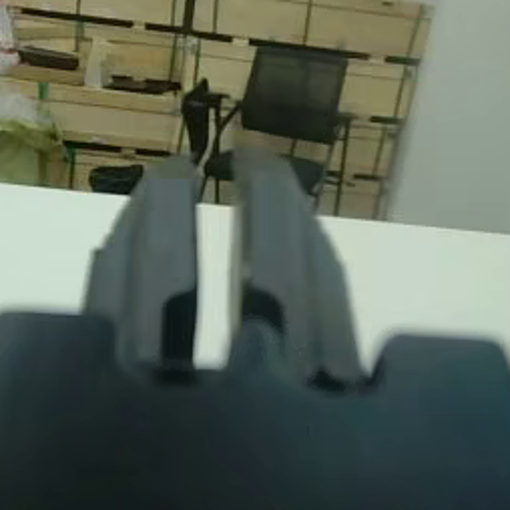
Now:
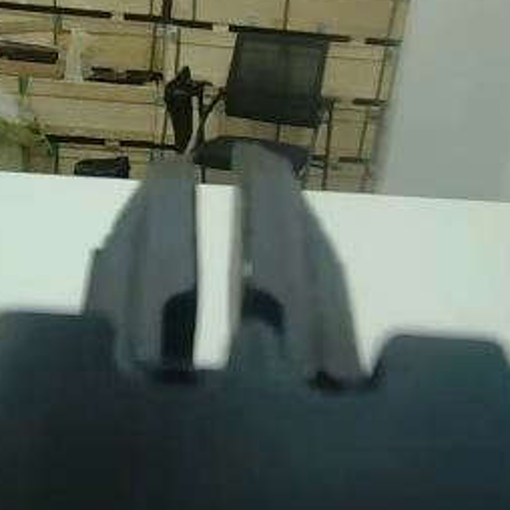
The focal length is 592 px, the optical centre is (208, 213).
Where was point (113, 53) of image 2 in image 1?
[133, 62]
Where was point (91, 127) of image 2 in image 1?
[108, 134]
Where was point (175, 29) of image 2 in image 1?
[195, 40]
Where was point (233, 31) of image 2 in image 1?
[253, 44]
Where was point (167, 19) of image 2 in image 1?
[188, 30]
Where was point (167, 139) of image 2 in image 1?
[183, 149]
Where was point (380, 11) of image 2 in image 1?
[401, 29]
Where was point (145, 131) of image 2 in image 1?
[161, 140]
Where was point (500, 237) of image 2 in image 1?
out of view
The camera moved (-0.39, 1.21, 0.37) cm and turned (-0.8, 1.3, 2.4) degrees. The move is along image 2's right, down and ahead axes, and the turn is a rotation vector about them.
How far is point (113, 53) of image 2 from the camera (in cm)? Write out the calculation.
Same point in image 1: (133, 62)
Lens distortion: small
With the camera's turn undone = (133, 62) rotated by (0.8, -1.3, -2.4) degrees = (113, 56)
Shift in y = 56 - 53 = 3 px, too small to triangulate
Depth ≈ 274.7 cm
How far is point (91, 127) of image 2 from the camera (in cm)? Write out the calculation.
Same point in image 1: (108, 134)
Lens distortion: small
With the camera's turn undone = (108, 134) rotated by (0.8, -1.3, -2.4) degrees = (91, 130)
Shift in y = 130 - 127 = 3 px, too small to triangulate
Depth ≈ 272.1 cm
